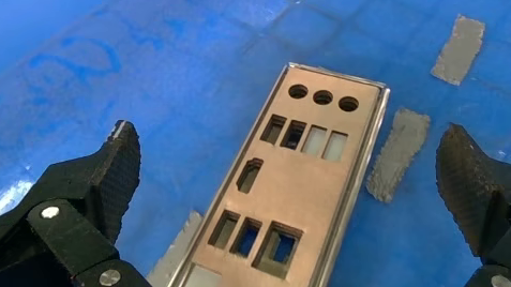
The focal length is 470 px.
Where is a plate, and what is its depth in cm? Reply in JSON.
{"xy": [291, 171], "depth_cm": 19.0}
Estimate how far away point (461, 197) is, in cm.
13.8
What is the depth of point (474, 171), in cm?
13.1
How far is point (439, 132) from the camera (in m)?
0.215
